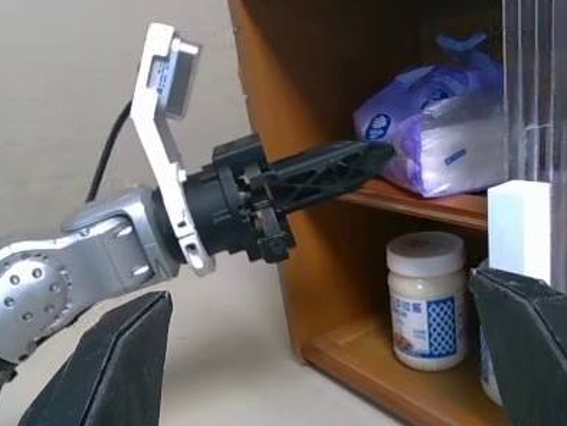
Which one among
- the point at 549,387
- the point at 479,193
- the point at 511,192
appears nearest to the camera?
the point at 549,387

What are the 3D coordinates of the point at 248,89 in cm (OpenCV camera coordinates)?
(-2.8, -9.5, 44.5)

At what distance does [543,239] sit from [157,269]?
197 millimetres

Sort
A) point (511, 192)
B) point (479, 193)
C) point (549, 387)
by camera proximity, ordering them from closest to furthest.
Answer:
point (549, 387), point (511, 192), point (479, 193)

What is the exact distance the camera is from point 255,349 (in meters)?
0.535

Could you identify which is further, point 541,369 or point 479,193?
point 479,193

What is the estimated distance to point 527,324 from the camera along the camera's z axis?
87 mm

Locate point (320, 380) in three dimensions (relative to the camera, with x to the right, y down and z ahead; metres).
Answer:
(0.031, 0.144, 0.475)

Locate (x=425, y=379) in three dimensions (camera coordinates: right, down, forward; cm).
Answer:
(10.9, 12.8, 43.1)

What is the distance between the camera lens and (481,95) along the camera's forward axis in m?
0.360

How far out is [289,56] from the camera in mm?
460

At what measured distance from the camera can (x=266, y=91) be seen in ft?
1.478

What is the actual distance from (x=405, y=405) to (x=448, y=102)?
0.212 meters

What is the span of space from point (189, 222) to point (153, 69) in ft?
0.270

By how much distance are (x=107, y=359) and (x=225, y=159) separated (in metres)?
0.238

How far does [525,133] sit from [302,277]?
255 mm

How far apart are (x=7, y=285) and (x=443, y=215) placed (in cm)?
24.1

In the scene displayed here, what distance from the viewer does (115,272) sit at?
0.987 feet

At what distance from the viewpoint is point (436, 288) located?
1.398 ft

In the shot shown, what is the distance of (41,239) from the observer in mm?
289

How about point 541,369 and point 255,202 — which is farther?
point 255,202

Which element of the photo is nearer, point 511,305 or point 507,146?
point 511,305

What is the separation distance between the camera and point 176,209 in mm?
301
